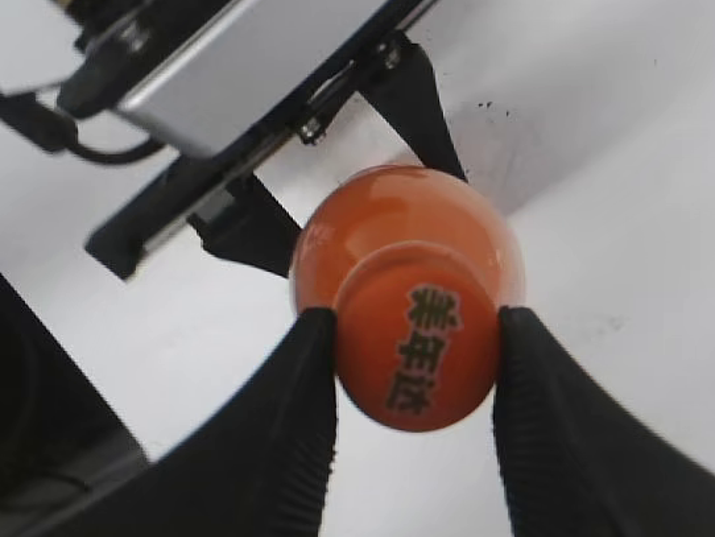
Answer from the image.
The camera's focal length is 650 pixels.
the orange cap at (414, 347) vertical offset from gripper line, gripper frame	Up 9 millimeters
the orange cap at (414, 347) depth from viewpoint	109 millimeters
